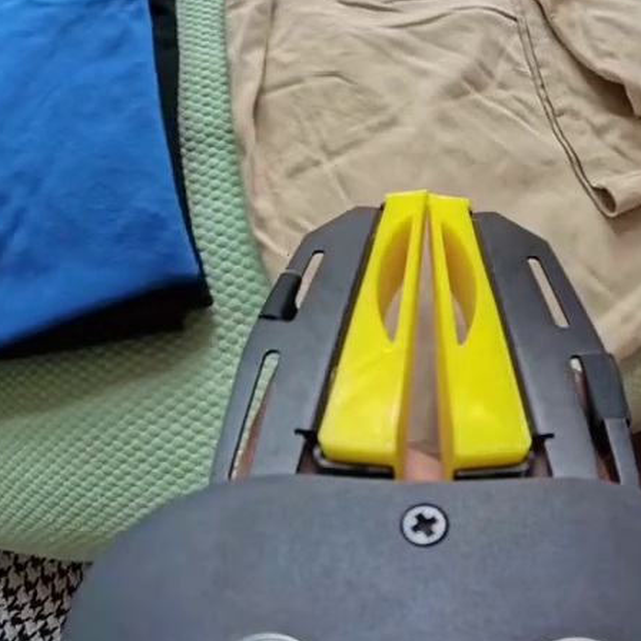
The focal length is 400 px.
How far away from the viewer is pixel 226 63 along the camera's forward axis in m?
0.255

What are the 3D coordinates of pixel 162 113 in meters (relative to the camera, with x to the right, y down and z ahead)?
(-0.109, -0.123, 0.230)

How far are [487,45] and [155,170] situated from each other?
25.5 centimetres

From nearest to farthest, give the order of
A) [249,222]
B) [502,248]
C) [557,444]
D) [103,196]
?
[557,444]
[502,248]
[103,196]
[249,222]

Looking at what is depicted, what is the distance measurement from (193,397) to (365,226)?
187 millimetres

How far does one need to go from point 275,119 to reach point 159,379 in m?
0.183

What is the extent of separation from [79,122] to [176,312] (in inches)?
5.11

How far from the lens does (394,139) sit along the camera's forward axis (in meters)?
0.237

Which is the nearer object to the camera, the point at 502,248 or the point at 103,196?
the point at 502,248

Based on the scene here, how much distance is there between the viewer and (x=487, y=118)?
23.2 centimetres

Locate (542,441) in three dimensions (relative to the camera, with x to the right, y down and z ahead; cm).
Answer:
(3.8, 2.4, 6.4)

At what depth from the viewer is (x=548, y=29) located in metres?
0.232

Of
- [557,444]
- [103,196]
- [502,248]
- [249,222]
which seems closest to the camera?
[557,444]

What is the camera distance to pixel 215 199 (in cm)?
25.4

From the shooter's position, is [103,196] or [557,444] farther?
[103,196]

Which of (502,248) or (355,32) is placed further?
(355,32)

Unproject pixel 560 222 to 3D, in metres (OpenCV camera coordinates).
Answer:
(0.151, -0.058, 0.217)

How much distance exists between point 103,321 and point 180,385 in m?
0.060

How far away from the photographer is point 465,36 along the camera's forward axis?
0.783 feet

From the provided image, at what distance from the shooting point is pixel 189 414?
251 millimetres

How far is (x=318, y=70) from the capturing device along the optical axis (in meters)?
0.245

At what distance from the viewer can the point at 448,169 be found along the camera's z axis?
23.2cm

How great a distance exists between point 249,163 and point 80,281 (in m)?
0.124
